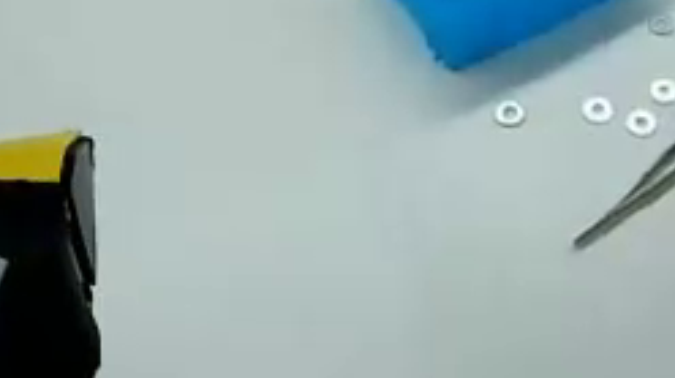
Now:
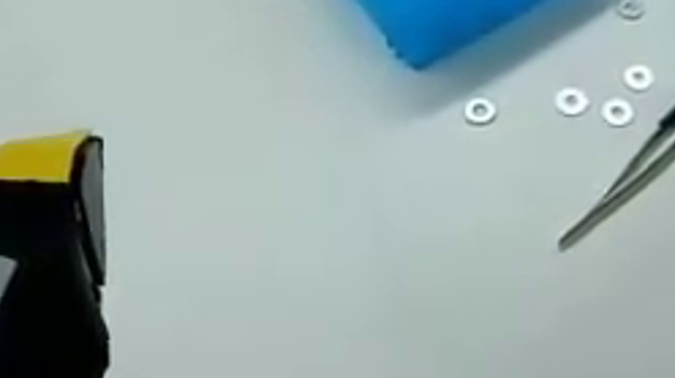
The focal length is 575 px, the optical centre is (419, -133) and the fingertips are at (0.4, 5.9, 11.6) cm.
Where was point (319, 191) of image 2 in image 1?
[352, 186]
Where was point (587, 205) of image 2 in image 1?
[603, 208]
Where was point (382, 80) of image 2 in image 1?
[420, 82]
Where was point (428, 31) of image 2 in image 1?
[468, 36]
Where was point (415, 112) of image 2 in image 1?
[450, 114]
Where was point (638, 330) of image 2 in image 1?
[645, 333]
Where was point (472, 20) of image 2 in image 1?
[511, 27]
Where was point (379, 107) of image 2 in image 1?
[416, 108]
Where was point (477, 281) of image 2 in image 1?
[496, 279]
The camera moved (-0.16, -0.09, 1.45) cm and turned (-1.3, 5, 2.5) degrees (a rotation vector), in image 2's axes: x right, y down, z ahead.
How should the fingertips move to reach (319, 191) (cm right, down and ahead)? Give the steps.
Same point in image 1: (352, 186)
Lens distortion: too large to triangulate
Estimated depth ≈ 23.2 cm
Right of the camera ≈ -4.6 cm
Down from the camera ≈ 15.0 cm
From the fingertips = (right, down, depth) - fingertips = (-4.6, 15.0, 23.2) - (0.4, 5.9, 11.6) = (-5.0, 9.1, 11.6) cm
Is that point where the fingertips would close? no
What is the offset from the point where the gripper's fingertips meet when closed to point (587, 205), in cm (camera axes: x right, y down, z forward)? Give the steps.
Same point in image 1: (603, 208)
Lens distortion: too large to triangulate
Estimated depth ≈ 21.7 cm
Right of the camera ≈ 7.5 cm
Down from the camera ≈ 15.1 cm
From the fingertips = (right, down, depth) - fingertips = (7.5, 15.1, 21.7) - (0.4, 5.9, 11.6) = (7.1, 9.2, 10.1) cm
Is that point where the fingertips would close? no
